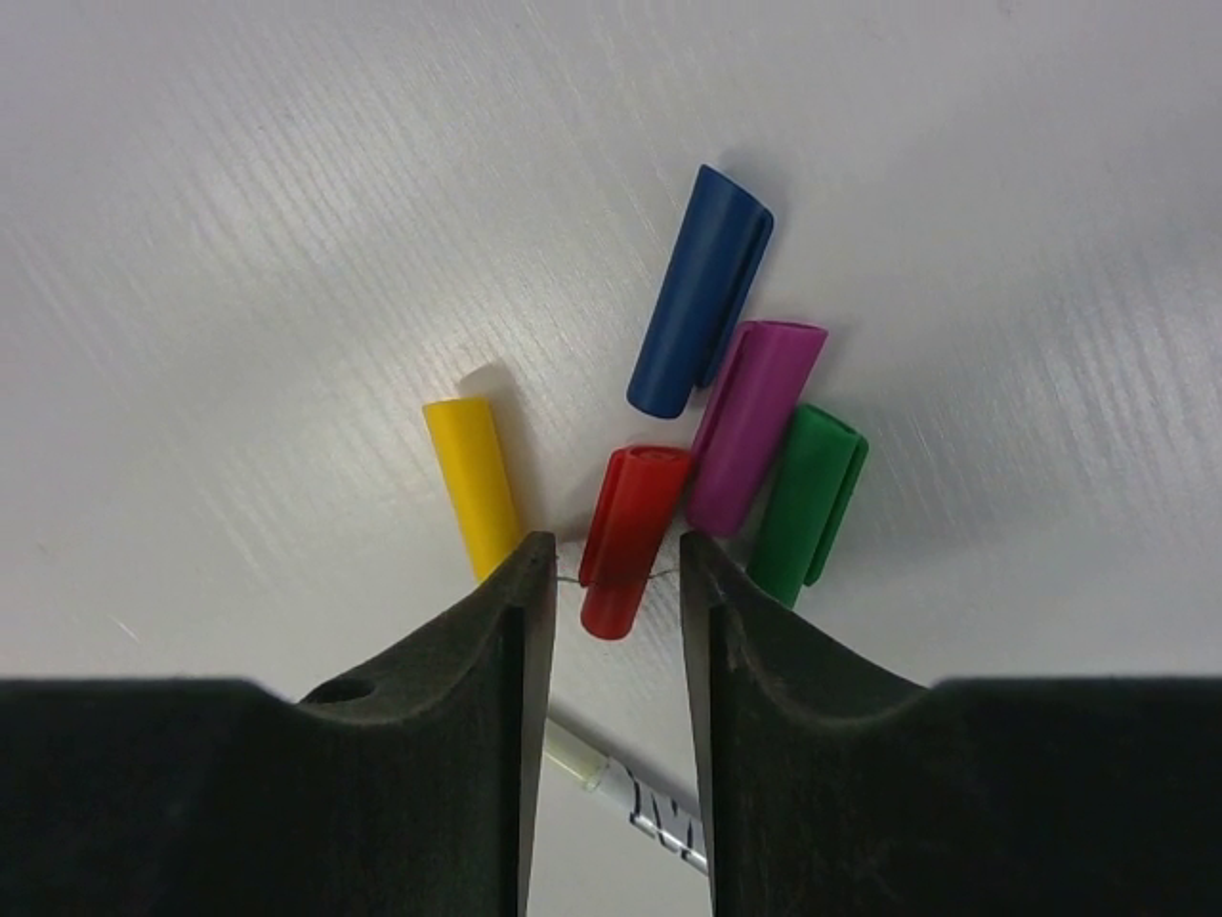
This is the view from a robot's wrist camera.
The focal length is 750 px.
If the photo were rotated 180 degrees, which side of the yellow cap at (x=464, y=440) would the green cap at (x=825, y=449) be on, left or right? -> left
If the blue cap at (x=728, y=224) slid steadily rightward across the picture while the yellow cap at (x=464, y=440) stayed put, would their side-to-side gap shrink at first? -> no
